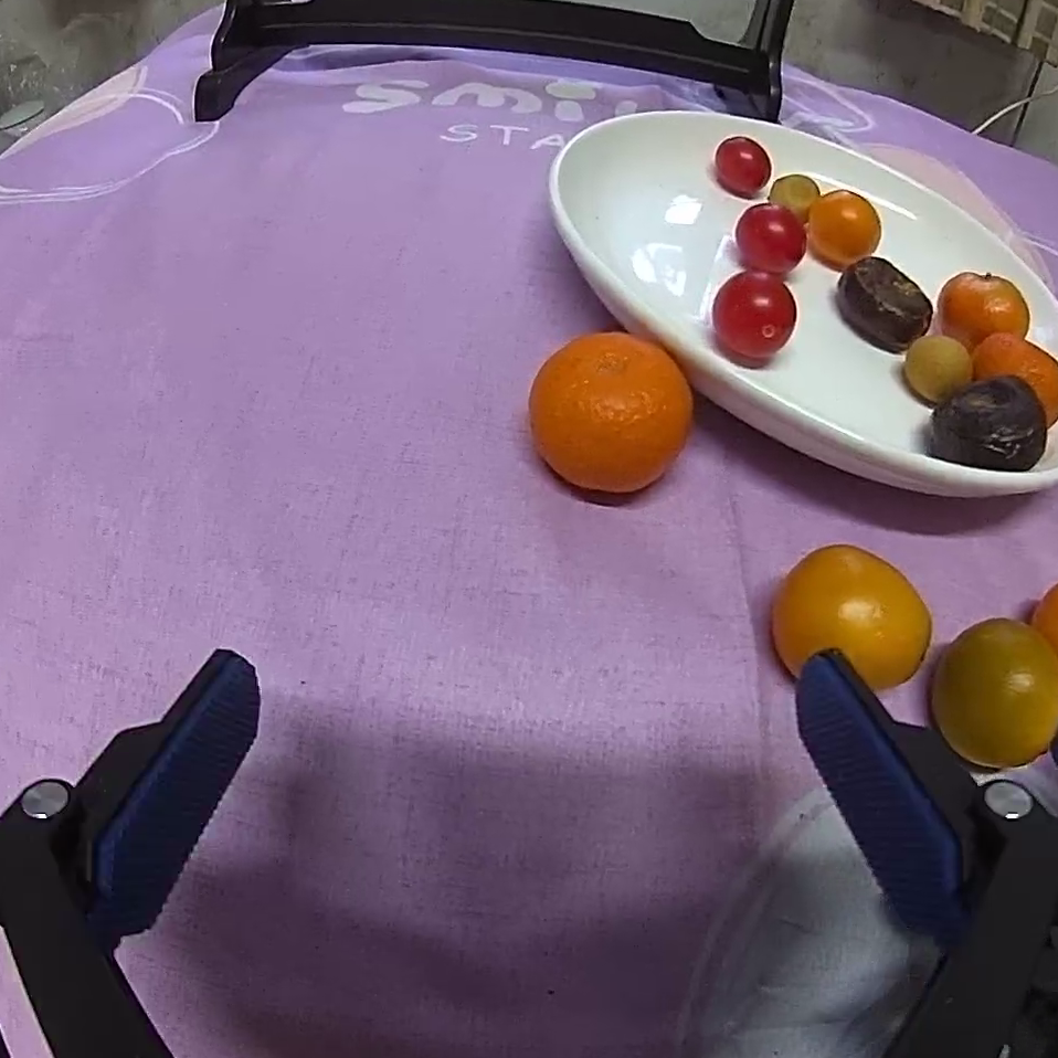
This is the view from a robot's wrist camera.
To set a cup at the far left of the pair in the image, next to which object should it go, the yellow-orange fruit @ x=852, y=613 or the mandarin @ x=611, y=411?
the mandarin
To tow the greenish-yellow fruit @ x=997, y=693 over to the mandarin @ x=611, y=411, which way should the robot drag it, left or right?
left
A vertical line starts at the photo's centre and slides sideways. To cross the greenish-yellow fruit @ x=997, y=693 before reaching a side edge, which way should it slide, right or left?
right
